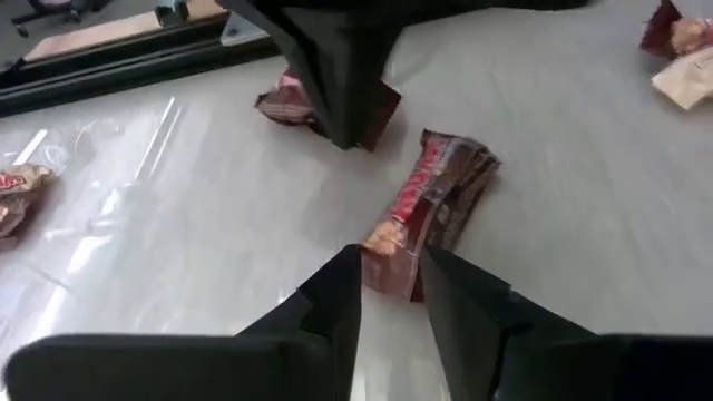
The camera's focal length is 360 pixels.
Operator: quick check: the dark candy bar left or right of the tool tip
Robot: right
Operator: Compute the distance along the gripper's forward axis from the finger tips to the dark candy bar. I need it in mm. Spell it out.
Robot: forty-six millimetres
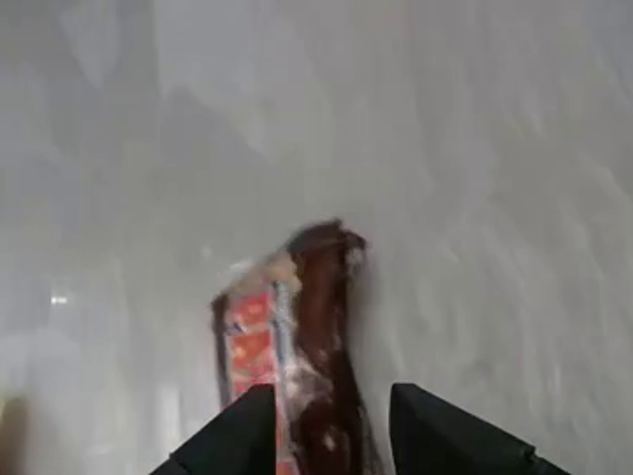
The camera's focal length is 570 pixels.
Operator: Compute the distance along the gripper's forward axis from the finger tips to the bar at 315,375. I need it in mm. Spell it out.
Robot: forty-one millimetres
